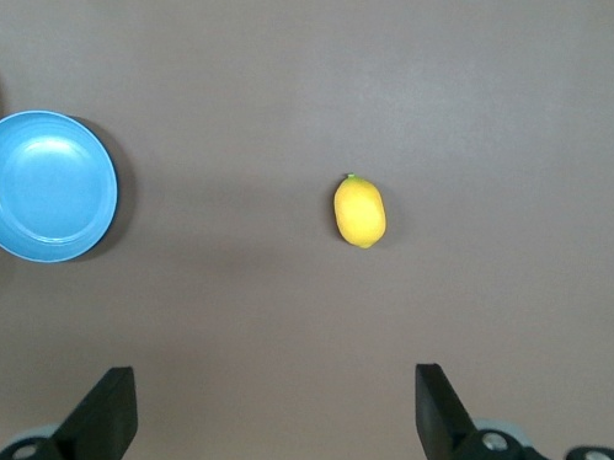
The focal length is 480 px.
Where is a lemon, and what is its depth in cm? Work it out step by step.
Pixel: (361, 220)
Opposite edges: (352, 175), (366, 248)
Size in pixels = √((366 − 352)² + (248 − 175)²) = 74 px
Physical size ≈ 8.8 cm
Distance = focal length × physical size ÷ size in pixels = 480 × 8.8 ÷ 74 = 57.1 cm
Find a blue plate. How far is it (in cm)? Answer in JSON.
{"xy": [41, 171], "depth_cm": 62.2}
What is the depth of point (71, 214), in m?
0.626
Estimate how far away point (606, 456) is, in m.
0.095
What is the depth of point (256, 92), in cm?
60.9
